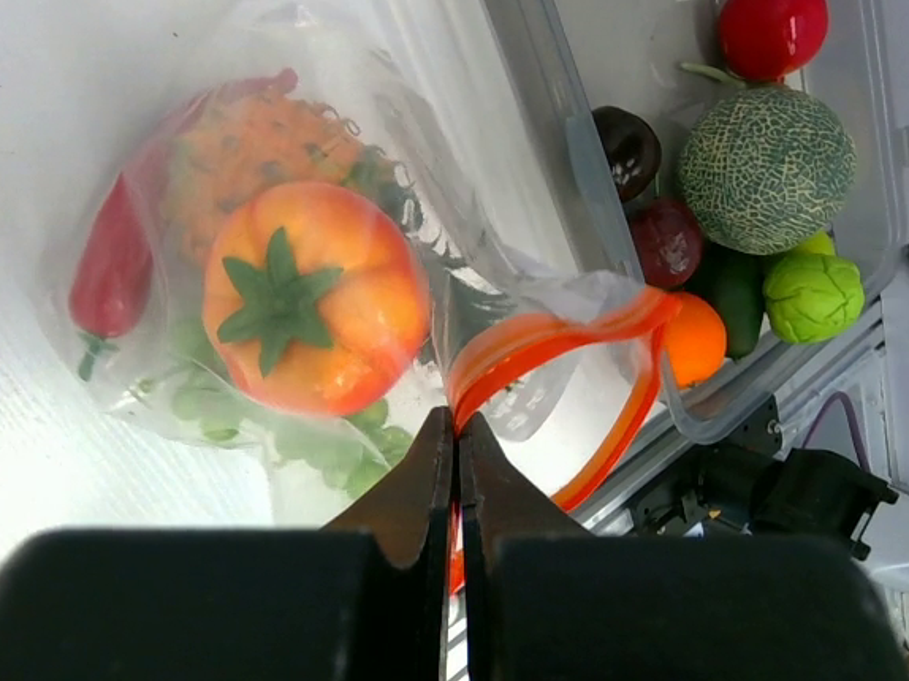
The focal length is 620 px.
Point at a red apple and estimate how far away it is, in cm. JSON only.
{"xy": [669, 239], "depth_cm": 44.5}
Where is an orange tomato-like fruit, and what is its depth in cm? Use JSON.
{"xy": [694, 334], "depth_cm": 44.1}
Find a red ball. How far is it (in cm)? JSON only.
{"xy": [775, 18], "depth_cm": 44.9}
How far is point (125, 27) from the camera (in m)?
0.303
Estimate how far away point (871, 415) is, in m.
0.731
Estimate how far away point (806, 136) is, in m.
0.404
